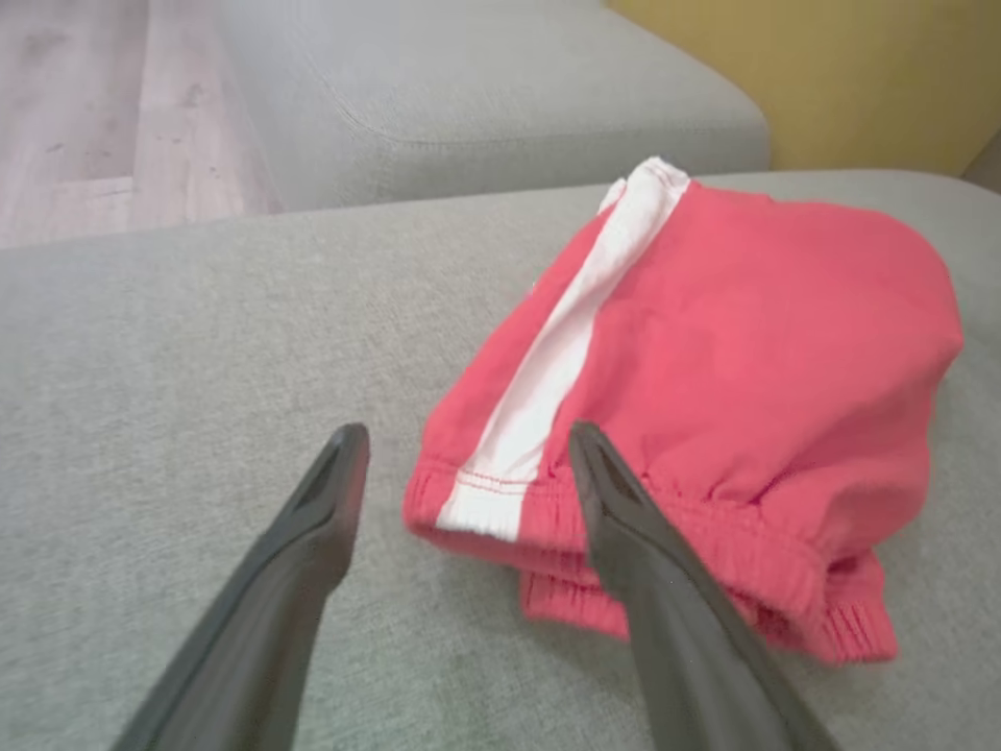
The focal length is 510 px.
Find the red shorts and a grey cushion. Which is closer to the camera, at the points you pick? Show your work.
Red shorts: pixel (737, 312), depth ≈ 22.2 cm
Grey cushion: pixel (59, 418), depth ≈ 17.2 cm
Depths: 17.2 < 22.2
Answer: grey cushion
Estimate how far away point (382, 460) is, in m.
0.173
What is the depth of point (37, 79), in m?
1.151
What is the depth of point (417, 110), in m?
0.459
